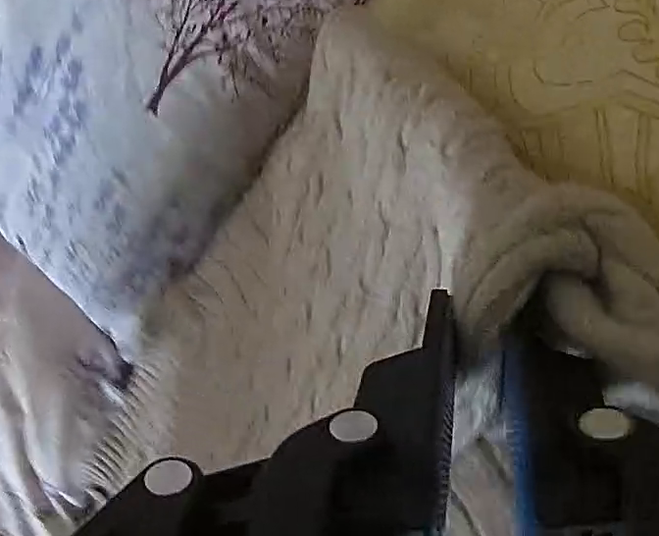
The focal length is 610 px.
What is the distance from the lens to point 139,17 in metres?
0.238

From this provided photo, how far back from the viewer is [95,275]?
0.306m

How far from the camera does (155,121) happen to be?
0.854ft

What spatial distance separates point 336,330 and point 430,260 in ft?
0.146

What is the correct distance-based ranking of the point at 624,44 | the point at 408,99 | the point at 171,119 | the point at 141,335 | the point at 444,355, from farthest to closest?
1. the point at 141,335
2. the point at 171,119
3. the point at 408,99
4. the point at 624,44
5. the point at 444,355

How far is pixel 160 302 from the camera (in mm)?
310

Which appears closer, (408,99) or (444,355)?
(444,355)

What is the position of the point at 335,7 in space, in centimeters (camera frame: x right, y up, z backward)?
(0.0, 11.2, -24.7)

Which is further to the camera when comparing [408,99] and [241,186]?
[241,186]

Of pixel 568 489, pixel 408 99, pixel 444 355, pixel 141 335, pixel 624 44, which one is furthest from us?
pixel 141 335

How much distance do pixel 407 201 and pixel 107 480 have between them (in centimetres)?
33.8

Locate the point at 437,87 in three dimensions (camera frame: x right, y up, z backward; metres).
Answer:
(0.028, 0.047, -0.152)

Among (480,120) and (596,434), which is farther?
(480,120)

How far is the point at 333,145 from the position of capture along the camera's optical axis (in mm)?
204

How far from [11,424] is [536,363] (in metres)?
0.395

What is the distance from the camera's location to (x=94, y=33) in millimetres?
244

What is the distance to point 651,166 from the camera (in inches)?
4.25

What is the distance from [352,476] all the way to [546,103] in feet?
0.345

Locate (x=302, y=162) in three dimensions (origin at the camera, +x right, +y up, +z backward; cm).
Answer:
(-1.0, 3.9, -22.5)

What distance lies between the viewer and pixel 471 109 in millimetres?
139

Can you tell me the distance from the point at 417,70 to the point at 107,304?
22.6 cm

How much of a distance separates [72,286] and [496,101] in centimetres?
25.7

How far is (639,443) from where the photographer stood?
6.9 cm
